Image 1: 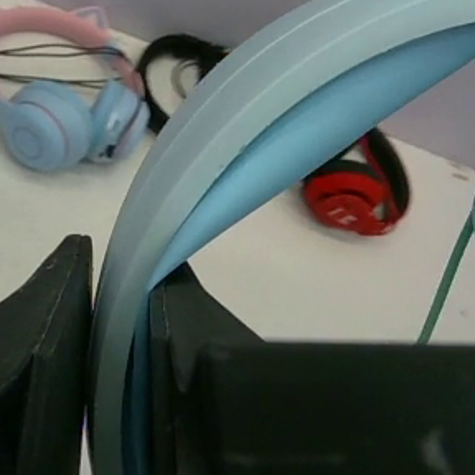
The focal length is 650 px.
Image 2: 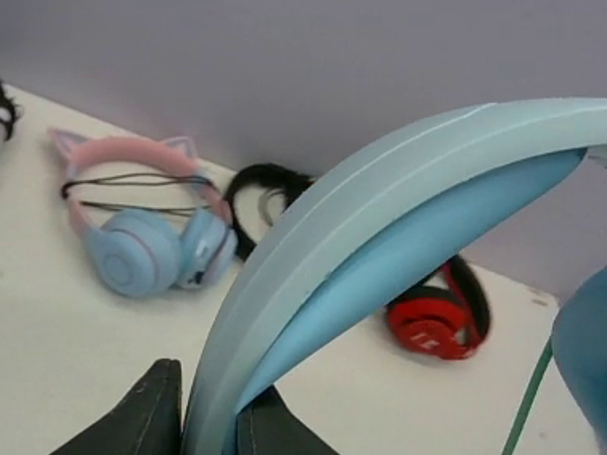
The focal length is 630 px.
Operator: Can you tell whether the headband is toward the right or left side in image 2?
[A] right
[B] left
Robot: B
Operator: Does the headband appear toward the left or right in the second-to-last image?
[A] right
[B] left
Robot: B
